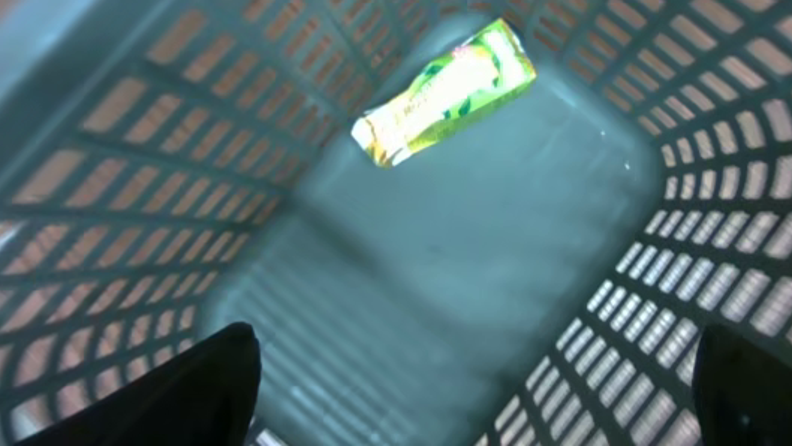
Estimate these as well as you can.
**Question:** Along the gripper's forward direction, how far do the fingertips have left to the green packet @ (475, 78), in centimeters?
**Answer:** Approx. 28.1cm.

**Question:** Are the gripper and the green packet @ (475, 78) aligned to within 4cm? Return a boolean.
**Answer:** true

